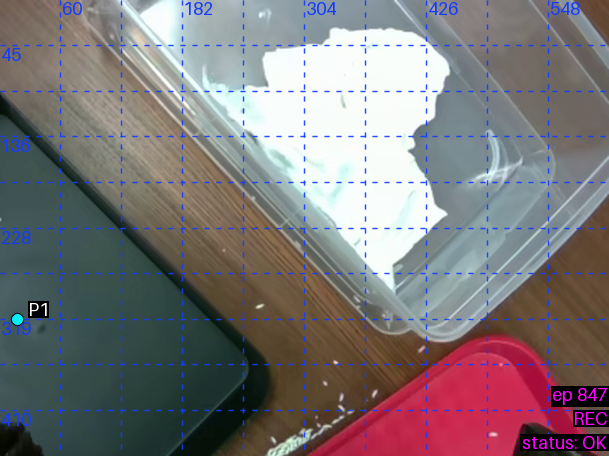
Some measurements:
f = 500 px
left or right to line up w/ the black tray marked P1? left
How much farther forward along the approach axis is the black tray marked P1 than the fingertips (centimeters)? 20.5 cm
